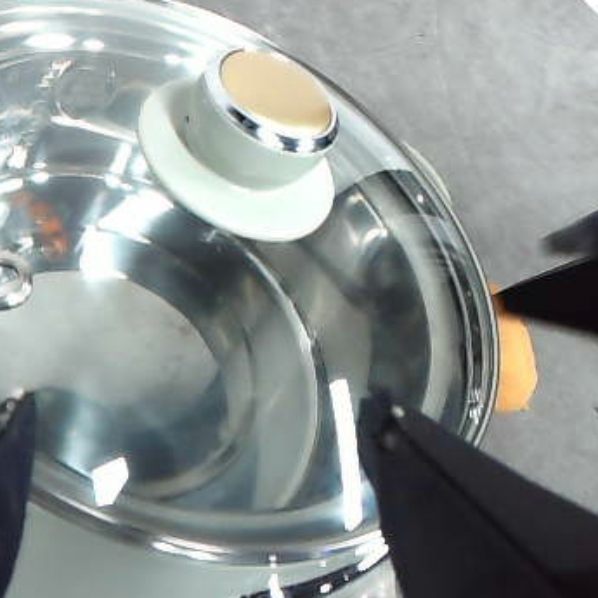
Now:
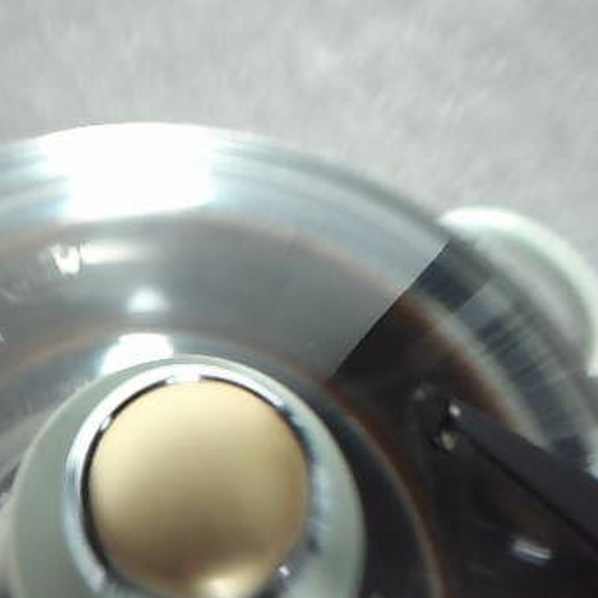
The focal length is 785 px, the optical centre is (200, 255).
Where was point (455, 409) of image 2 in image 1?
on the gripper
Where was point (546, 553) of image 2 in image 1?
on the gripper
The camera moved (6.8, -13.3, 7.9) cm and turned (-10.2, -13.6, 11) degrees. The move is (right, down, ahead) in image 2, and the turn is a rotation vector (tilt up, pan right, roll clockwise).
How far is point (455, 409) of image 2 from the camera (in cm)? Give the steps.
Same point in image 1: it moves with the camera, so can't triangulate
Depth by eye ~ 11.7 cm
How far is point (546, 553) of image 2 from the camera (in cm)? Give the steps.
Same point in image 1: it moves with the camera, so can't triangulate
Depth by eye ~ 9.1 cm
